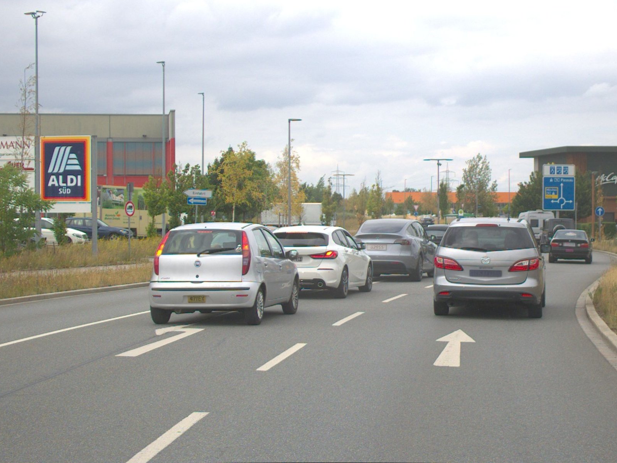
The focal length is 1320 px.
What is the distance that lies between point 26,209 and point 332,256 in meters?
17.5

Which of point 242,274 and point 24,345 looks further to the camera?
point 242,274

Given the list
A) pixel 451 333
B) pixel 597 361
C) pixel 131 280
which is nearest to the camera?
pixel 597 361

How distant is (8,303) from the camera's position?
2528 cm

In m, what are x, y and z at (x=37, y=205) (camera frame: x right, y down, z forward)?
(-8.31, -0.81, 40.61)

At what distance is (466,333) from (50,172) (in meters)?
32.6

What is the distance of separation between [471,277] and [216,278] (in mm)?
4234

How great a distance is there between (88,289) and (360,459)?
72.1ft

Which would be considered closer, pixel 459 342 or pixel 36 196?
pixel 459 342

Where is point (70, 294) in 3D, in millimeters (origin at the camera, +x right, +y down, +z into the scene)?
(-5069, 1329, 28213)

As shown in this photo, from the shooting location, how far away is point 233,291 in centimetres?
1843

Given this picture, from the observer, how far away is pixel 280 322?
19.7 metres

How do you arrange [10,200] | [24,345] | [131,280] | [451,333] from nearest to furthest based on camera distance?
[24,345] → [451,333] → [131,280] → [10,200]

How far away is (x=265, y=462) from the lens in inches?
327

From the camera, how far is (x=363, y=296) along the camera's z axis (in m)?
26.9

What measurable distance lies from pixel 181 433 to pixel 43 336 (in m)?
8.35

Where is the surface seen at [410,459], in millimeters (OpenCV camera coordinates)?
(656, 1452, 8460)

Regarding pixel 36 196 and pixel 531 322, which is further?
pixel 36 196

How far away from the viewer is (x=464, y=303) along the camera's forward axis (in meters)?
20.6

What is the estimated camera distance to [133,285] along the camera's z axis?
32041 millimetres

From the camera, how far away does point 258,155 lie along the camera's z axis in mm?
66434

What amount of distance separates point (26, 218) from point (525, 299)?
2443 centimetres

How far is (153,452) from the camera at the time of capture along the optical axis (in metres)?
8.52
